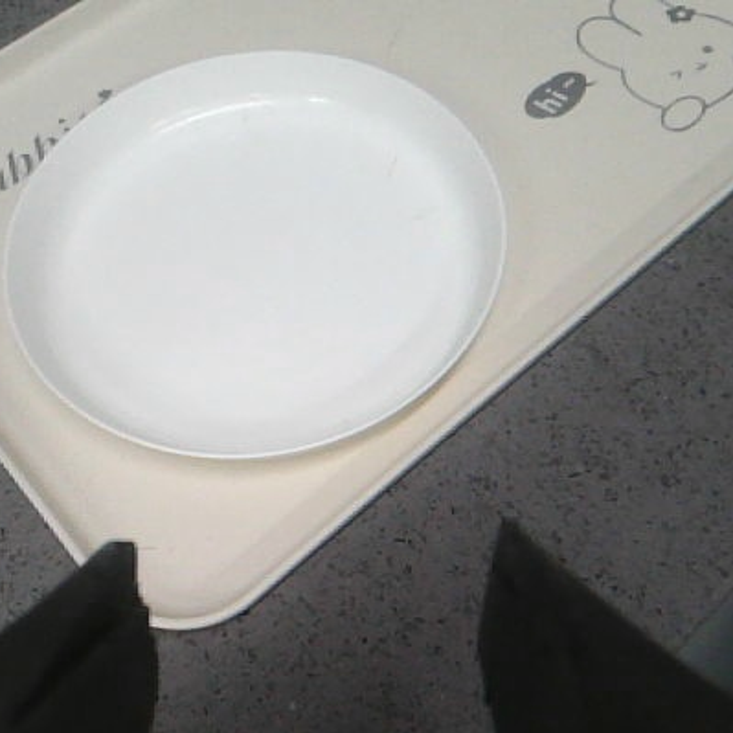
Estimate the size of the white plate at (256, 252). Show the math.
Physical size ≈ 18.3 cm
Edges: (6, 254), (502, 254)
Apparent size = 502 - 6 = 496 px
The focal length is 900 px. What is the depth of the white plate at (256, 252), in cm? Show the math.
Depth = focal length · physical size / apparent size = 900 · 18.3 / 496 = 33.2 cm
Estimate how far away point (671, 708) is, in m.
0.078
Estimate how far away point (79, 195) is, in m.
0.361
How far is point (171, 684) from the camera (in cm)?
27.6
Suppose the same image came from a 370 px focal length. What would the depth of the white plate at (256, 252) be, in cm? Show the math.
Depth = focal length · physical size / apparent size = 370 · 18.3 / 496 = 13.7 cm
